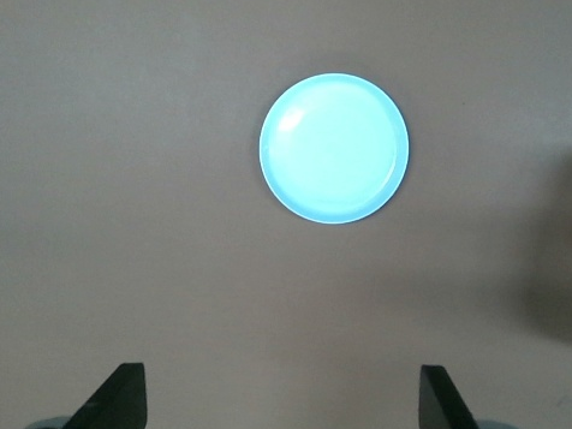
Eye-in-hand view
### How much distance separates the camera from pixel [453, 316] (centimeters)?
60.7 cm or so.

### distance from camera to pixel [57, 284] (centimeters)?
About 66.0 cm from the camera.

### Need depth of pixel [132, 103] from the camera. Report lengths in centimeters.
The depth is 61.6 cm.

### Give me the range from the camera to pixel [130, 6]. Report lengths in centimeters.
I'd estimate 60.0 cm.

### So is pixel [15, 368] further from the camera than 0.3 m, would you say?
Yes.

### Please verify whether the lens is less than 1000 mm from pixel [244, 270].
Yes.

